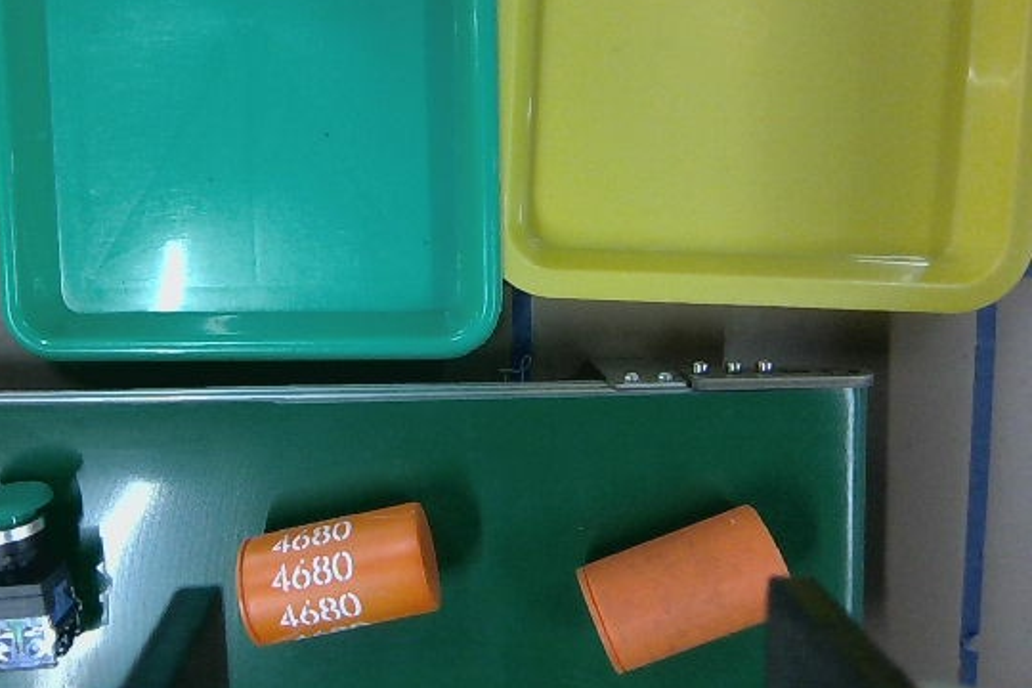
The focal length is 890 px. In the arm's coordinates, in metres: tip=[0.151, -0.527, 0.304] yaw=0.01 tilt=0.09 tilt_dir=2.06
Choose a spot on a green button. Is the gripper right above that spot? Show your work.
Green button: pixel (10, 505)
Spot straight below the gripper: (476, 394)
Offset right in the image ≈ -0.210 m
Offset up in the image ≈ -0.046 m
Image right, in the arm's axes = (cos(yaw), sin(yaw)) = (cos(0.01), sin(0.01)) = (1.000, 0.010)
Image up, in the arm's axes = (-sin(yaw), cos(yaw)) = (-0.010, 1.000)
Move = offset right × image right + offset up × image up = -0.210 × (1.000, 0.010) + (-0.046) × (-0.010, 1.000) = (-0.210, -0.048) m
New position = tip + move = (0.151, -0.527) + (-0.210, -0.048) = (-0.059, -0.575) m
Length of the move = √((-0.210)² + (-0.048)²) = 0.215 m
Lined up (within 0.02 m)? 0.215 ≥ 0.02, so no
